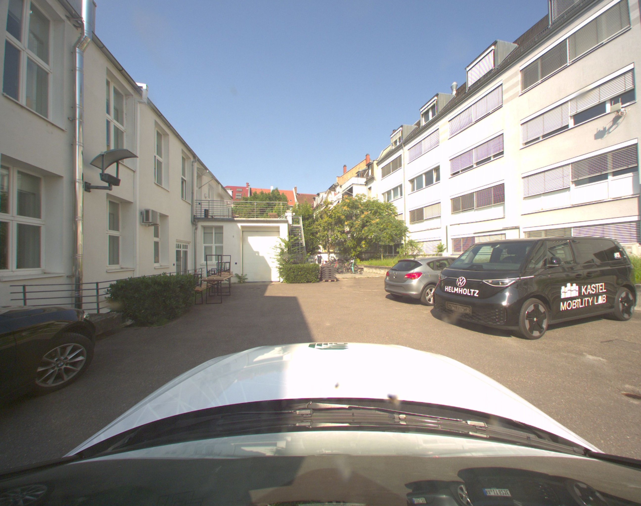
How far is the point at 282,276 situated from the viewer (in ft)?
50.9

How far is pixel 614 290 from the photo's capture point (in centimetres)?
529

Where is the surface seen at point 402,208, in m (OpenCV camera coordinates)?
(7.98, -4.39, 24.79)

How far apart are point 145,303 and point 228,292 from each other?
478 cm

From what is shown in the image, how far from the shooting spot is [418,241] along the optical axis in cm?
2253

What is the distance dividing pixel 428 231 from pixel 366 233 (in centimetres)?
554

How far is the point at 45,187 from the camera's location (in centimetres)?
594

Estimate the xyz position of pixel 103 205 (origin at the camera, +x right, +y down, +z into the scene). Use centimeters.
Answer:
(-675, -139, 730)

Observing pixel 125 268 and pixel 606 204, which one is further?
pixel 606 204

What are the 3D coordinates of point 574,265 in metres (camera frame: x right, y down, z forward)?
(5.14, 0.28, 4.94)

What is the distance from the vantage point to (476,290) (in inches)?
185

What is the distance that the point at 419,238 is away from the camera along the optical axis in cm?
2225

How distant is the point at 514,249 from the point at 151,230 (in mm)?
12686

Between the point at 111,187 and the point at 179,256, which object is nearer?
the point at 111,187

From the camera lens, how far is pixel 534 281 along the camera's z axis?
4258 mm

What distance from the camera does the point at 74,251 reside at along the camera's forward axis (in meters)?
6.24

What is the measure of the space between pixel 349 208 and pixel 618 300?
1872cm

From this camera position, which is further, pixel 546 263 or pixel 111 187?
pixel 111 187

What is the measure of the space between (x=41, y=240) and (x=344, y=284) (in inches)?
432

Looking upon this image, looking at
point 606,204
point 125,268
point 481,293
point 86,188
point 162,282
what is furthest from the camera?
point 606,204

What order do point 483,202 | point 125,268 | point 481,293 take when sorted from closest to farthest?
point 481,293 → point 125,268 → point 483,202

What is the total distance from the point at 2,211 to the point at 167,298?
3360 millimetres

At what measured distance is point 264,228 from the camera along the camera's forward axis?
1605 centimetres
